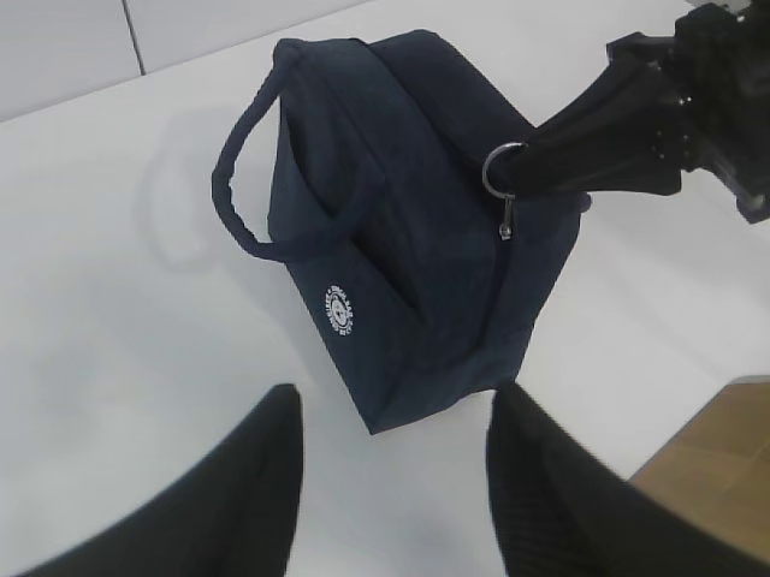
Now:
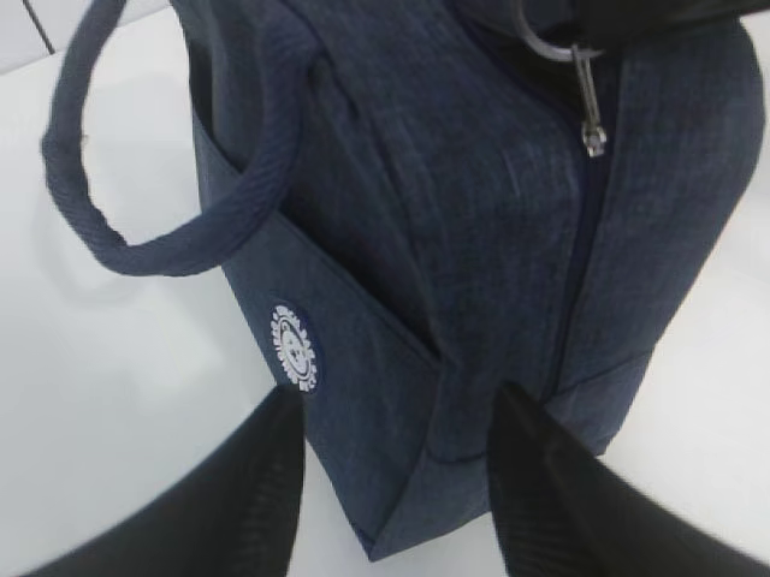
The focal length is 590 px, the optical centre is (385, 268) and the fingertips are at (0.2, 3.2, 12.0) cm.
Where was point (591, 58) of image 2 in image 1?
[512, 198]
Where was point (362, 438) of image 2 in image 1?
[375, 361]
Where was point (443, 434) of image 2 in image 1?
[421, 358]
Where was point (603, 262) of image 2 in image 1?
[508, 285]
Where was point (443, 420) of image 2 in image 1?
[422, 352]
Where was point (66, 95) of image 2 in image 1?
[229, 149]
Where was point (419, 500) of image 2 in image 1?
[404, 394]
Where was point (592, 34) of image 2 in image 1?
[515, 189]
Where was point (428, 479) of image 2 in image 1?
[411, 381]
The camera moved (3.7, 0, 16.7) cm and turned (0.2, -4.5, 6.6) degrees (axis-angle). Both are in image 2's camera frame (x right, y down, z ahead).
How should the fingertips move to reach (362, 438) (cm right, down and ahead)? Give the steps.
Same point in image 1: (375, 361)
Lens distortion: small
With the camera's turn undone = (375, 361) rotated by (-0.2, 4.5, -6.6) degrees = (432, 361)
Disparity in y = 361 − 438 = -77 px
Pixels from centre = 361 − 268 = 93 px
Depth = (focal length × move down − pixels from centre × move ahead) / disparity = (590 × 0 − 93 × 16.7) / (-77) = (0 − 1553.1) / (-77) = -1553.1 / (-77) = 20.2 cm
Right of the camera = (x − centre x) × depth / focal length = (362 − 385) × 20.2 / 590 = -0.8 cm
Down from the camera = (y − centre y) × depth / focal length = (438 − 268) × 20.2 / 590 = 5.8 cm
Offset = (right, down, depth) − fingertips = (-0.8, 5.8, 20.2) − (0.2, 3.2, 12.0) = (-1.0, 2.6, 8.2) cm
Between the fingers? no
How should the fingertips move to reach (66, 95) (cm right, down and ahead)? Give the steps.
Same point in image 1: (229, 149)
Lens distortion: small
With the camera's turn undone = (229, 149) rotated by (-0.2, 4.5, -6.6) degrees = (265, 169)
Disparity in x = 265 − 66 = 199 px
Pixels from centre = 265 − 385 = -120 px
Depth = (focal length × move right − pixels from centre × move ahead) / disparity = (590 × 3.7 − (-120) × 16.7) / 199 = (2183 − (-2004)) / 199 = 4187 / 199 = 21.0 cm
Right of the camera ≈ -11.2 cm
Down from the camera ≈ -6.1 cm
Offset = (right, down, depth) − fingertips = (-11.2, -6.1, 21.0) − (0.2, 3.2, 12.0) = (-11.4, -9.3, 9.0) cm
Between the fingers? no
